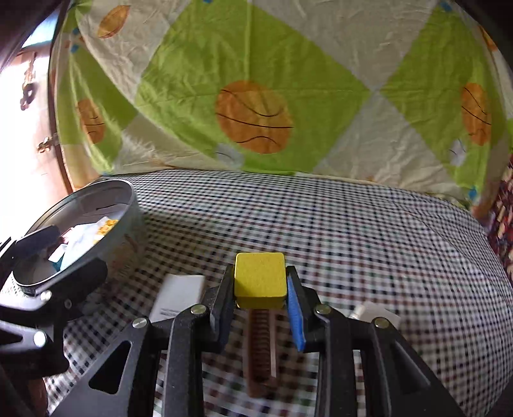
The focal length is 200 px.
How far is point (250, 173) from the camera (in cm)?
44.2
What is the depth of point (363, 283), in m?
0.190
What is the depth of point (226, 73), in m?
0.297
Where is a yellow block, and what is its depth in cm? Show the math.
Pixel: (260, 281)
Opposite edges: (234, 280), (285, 280)
Size in the image = 285 − 234 = 51 px
Physical size ≈ 2.8 cm
Distance from the camera = focal length × physical size ÷ size in the image = 200 × 2.8 ÷ 51 = 11.0 cm
